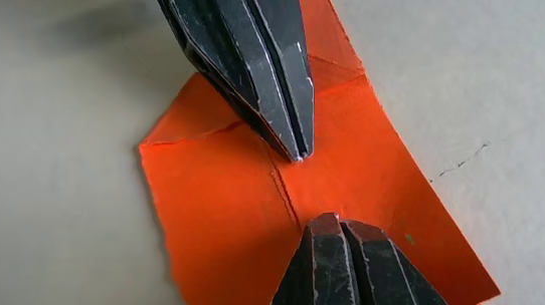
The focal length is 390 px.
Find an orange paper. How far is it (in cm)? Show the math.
Location: (235, 207)
Endpoints: (168, 248), (389, 124)
Size in pixels = sqrt((389 - 168)^2 + (248 - 124)^2) = 253 px
Real size ≈ 7.4 cm
Depth = focal length * real size / size in pixels = 390 * 7.4 / 253 = 11.4 cm
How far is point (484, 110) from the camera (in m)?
0.122
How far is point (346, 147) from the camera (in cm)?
11.8
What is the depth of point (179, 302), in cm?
10.2
